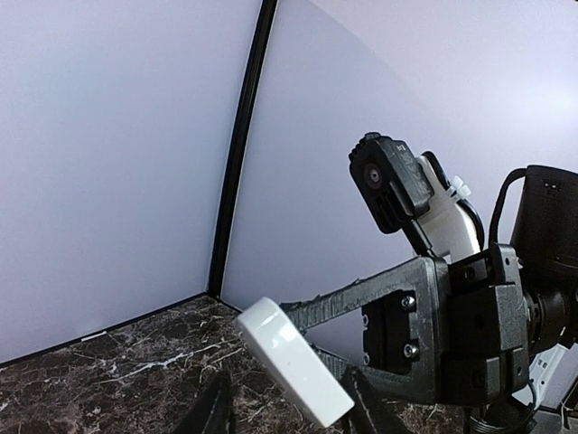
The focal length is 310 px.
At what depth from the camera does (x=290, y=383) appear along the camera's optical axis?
6.8 cm

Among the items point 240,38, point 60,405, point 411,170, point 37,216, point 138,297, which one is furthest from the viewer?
point 240,38

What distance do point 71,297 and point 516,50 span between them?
40.69 inches

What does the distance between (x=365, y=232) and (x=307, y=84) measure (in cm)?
38.3

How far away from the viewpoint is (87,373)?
418 mm

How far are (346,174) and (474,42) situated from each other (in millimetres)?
428

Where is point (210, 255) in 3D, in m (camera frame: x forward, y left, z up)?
(0.857, 0.199, -0.105)

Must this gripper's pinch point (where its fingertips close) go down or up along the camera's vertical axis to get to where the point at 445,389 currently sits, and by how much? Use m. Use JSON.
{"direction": "down", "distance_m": 0.018}

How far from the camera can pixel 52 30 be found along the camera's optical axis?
0.329 metres

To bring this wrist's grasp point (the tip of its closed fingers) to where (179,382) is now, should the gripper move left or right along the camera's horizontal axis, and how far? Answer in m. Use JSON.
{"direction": "left", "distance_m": 0.182}

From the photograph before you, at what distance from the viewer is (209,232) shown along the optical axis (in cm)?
82.9

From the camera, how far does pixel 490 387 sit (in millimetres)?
86

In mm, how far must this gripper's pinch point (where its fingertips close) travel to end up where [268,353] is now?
31

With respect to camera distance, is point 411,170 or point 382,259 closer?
point 411,170

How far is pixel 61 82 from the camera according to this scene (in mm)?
381

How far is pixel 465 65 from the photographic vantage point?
1.711ft

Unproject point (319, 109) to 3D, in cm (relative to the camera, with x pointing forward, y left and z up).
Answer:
(70.6, -9.0, 25.8)

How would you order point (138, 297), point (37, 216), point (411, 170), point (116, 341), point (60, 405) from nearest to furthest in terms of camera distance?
point (411, 170), point (60, 405), point (37, 216), point (116, 341), point (138, 297)

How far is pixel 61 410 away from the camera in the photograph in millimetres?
322

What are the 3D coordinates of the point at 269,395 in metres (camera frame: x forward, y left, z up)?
(0.495, 0.021, -0.318)

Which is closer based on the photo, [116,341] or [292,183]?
[116,341]

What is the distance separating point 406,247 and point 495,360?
57.1 cm

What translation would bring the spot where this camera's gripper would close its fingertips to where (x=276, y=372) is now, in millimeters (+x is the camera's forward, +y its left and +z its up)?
(-22, 4, 16)

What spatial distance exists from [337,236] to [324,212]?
6.4 centimetres

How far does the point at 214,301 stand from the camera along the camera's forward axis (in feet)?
2.614

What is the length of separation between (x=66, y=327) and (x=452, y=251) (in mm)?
645

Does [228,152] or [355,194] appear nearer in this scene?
[355,194]
